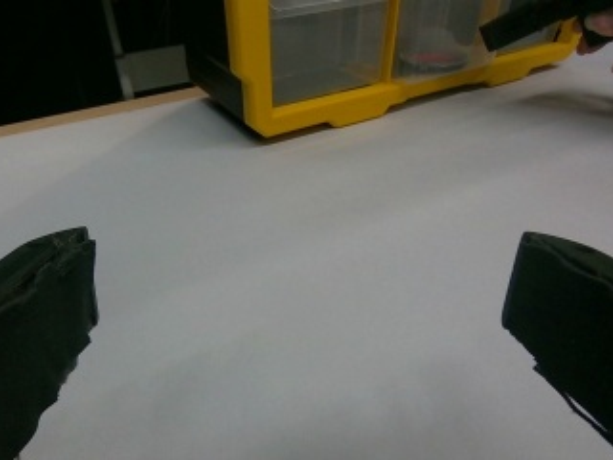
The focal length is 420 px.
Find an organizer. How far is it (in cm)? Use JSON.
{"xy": [303, 62], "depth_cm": 32.2}
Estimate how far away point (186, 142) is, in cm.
34.6
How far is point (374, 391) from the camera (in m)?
0.16
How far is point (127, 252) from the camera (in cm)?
23.3
